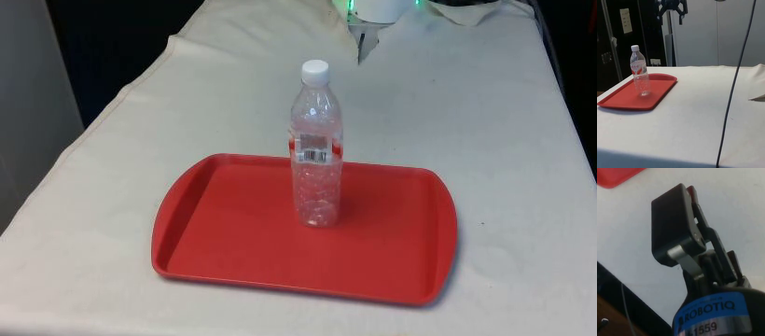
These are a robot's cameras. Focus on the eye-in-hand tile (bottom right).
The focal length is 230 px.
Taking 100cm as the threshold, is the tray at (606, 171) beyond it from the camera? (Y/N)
N.

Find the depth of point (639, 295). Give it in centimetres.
86.6cm, roughly.

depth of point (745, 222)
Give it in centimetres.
58.7cm, roughly.

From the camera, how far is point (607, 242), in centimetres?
Depth: 70.0cm.

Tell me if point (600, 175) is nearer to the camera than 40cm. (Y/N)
N.

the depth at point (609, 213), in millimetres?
Depth: 622mm.

